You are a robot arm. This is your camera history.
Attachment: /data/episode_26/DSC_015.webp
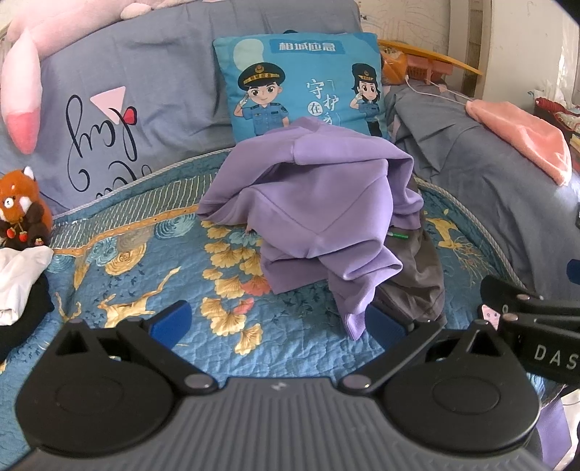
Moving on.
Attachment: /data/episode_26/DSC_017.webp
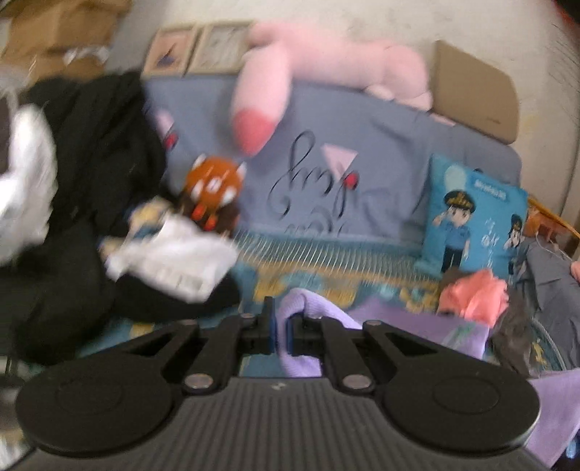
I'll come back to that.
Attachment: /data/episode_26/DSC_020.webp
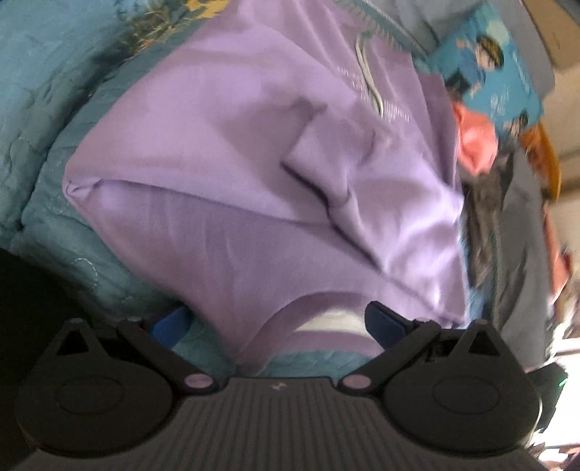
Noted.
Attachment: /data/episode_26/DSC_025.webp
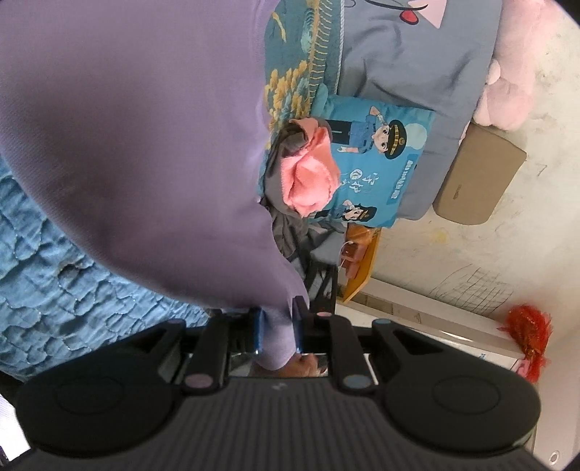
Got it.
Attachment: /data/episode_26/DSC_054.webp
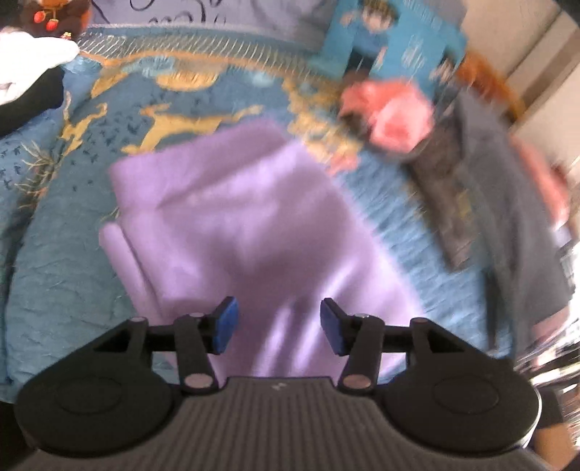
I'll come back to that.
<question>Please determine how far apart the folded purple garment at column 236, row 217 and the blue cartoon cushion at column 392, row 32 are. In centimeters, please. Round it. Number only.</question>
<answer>59</answer>
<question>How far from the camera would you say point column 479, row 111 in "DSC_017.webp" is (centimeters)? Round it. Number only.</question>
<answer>64</answer>
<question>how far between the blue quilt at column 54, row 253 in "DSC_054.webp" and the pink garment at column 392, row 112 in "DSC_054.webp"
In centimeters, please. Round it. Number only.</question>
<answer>50</answer>
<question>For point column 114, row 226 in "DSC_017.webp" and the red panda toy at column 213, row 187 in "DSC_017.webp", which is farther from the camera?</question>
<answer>red panda toy at column 213, row 187 in "DSC_017.webp"</answer>
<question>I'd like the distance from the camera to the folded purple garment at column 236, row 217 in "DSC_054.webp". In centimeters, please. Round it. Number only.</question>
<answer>21</answer>
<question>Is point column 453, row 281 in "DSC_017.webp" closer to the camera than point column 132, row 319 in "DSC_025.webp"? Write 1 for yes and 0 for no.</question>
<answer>0</answer>
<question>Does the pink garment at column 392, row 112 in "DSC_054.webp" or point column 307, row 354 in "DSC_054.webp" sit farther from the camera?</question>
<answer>pink garment at column 392, row 112 in "DSC_054.webp"</answer>
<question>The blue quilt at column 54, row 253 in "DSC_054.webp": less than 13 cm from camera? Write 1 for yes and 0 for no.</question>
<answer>0</answer>
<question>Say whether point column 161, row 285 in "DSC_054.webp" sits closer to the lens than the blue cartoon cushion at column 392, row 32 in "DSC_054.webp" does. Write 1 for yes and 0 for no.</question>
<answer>1</answer>
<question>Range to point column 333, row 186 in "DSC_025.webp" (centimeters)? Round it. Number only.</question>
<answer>50</answer>
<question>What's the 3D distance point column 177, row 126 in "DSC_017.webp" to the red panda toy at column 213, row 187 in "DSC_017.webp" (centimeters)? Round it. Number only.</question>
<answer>33</answer>
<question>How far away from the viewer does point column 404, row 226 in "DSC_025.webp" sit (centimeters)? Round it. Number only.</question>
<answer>114</answer>
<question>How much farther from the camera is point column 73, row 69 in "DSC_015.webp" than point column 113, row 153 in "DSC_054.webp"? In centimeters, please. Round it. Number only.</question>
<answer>19</answer>
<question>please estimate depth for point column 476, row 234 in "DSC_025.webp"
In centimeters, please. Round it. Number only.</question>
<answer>98</answer>
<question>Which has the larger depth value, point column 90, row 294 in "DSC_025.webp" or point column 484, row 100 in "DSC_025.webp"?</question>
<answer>point column 484, row 100 in "DSC_025.webp"</answer>
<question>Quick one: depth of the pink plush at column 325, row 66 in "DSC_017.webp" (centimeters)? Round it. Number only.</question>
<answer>69</answer>
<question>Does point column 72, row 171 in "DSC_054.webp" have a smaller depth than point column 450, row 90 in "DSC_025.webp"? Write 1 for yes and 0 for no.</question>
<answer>1</answer>
